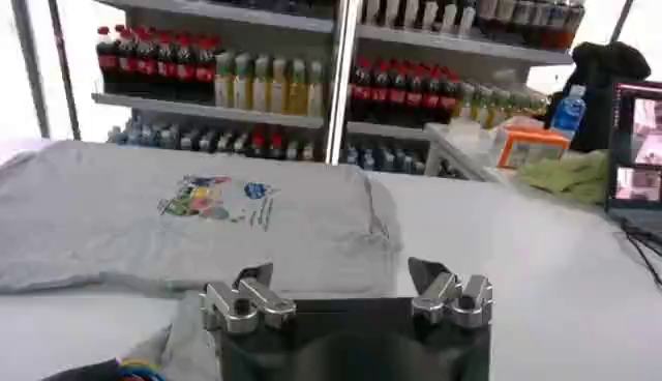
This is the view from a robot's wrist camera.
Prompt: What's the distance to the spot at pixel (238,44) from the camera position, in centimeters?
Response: Around 156 centimeters.

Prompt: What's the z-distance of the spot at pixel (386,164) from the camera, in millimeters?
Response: Estimated at 1445 millimeters.

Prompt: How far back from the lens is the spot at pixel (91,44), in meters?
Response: Its depth is about 1.79 meters.

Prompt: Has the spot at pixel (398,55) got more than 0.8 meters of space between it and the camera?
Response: yes

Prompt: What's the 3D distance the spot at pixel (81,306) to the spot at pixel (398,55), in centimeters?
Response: It's about 159 centimeters.

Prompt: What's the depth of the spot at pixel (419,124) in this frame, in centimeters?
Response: It's roughly 143 centimeters from the lens.

